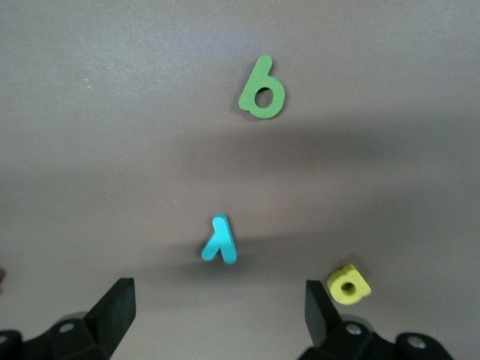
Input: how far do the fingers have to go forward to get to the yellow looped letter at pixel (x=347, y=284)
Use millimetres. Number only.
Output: 42
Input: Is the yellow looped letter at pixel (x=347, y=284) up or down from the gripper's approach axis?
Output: down
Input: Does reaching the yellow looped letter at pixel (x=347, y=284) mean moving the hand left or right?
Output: right
